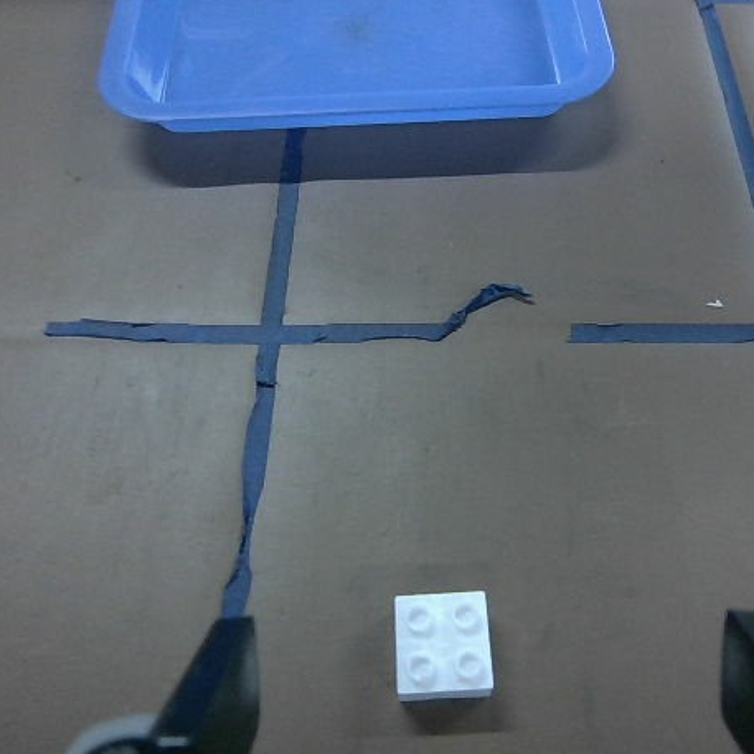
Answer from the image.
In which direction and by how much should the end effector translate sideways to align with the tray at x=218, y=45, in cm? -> Roughly 13.7 cm left for the tray at x=218, y=45.
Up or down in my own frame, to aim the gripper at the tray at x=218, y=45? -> Move up.
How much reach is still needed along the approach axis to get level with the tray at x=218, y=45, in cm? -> About 30.9 cm, forward only.
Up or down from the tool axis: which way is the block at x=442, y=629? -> It's down.
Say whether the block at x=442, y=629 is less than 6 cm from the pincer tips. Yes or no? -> no
